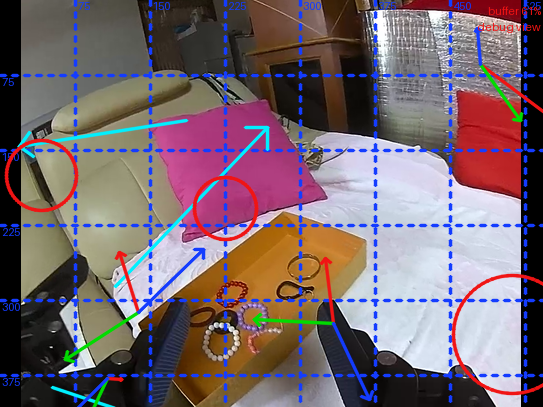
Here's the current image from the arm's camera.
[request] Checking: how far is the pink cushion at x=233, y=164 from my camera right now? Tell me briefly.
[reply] Looks like 27.3 in.
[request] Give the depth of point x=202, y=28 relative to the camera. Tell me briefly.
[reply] It's about 151.4 in away.
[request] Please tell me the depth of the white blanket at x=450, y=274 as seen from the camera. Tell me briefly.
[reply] I'd say 16.5 in.
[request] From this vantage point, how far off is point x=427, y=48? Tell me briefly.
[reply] Approximately 33.4 in.
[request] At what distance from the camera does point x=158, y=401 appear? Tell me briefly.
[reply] Depth: 2.9 in.
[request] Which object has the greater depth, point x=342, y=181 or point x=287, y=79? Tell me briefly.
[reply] Looks like point x=287, y=79.
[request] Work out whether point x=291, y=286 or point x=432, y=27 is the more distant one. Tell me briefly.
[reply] Point x=432, y=27 is further.
